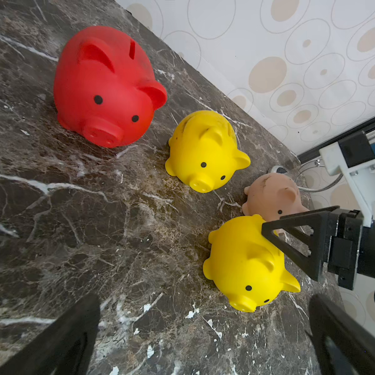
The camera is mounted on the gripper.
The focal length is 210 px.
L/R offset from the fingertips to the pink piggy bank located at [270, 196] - right: 0.124 metres
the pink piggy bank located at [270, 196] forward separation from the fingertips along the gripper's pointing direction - 0.275 metres
